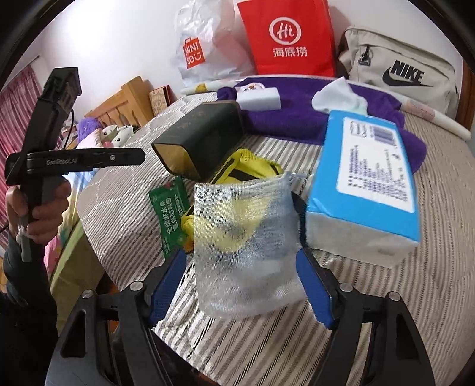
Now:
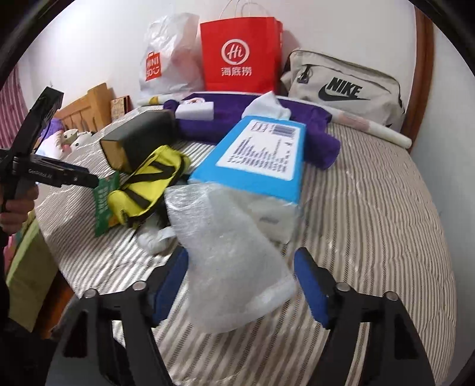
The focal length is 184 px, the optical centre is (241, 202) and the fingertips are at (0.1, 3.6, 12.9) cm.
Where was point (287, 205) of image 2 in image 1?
[413, 243]
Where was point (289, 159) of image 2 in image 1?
[405, 181]
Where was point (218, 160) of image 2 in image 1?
[336, 182]
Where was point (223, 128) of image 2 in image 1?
[299, 120]
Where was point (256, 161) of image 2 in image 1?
[378, 185]
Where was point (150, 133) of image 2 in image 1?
[214, 131]
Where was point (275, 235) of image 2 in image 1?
[384, 262]
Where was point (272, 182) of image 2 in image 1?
[399, 216]
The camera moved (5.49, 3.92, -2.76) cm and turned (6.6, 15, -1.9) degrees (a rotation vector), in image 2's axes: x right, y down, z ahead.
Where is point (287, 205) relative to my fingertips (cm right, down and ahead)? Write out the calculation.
Same point in image 1: (413, 243)
Lens distortion: too large to triangulate
Depth by eye ≈ 12.9 cm
Right of the camera = (x - centre x) * depth / focal length = (287 - 241) * 12.9 / 184 = 3.2 cm
Down from the camera = (y - centre y) * depth / focal length = (205 - 202) * 12.9 / 184 = 0.2 cm
Offset = (right, down, depth) - fingertips = (3.2, 0.2, 12.9) - (0.1, 3.6, 12.9) = (3.1, -3.4, 0.0) cm
Would the fingertips close on that exact spot? no
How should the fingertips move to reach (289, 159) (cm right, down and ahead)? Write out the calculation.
Same point in image 1: (405, 181)
Lens distortion: significant, but it mostly cancels in the depth
Without the rotation = (405, 181) rotated by (-6.6, -15, 1.9) degrees = (333, 208)
Parallax in y = 208 - 159 = 49 px
Pixels from centre = 208 - 202 = 6 px
Depth = (focal length * move down - pixels from centre * move ahead) / parallax = (184 * 3.92 - 6 * (-2.76)) / 49 = (721.28 - (-16.56)) / 49 = 737.84 / 49 = 15.1 cm
Right of the camera ≈ 4.2 cm
Down from the camera ≈ -3.7 cm
Offset = (right, down, depth) - fingertips = (4.2, -3.7, 15.1) - (0.1, 3.6, 12.9) = (4.1, -7.3, 2.2) cm
Would the fingertips close on that exact spot? no
